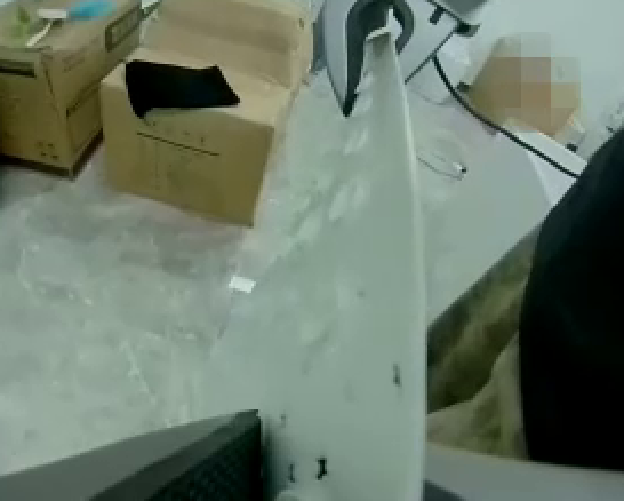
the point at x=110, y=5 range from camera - 44 inches.
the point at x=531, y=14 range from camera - 117 inches.
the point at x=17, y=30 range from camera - 33 inches.
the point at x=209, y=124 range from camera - 41 inches.
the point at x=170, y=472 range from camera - 3 inches.
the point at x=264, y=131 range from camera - 42 inches.
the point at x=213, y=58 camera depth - 47 inches.
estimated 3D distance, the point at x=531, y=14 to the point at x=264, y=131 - 149 inches.
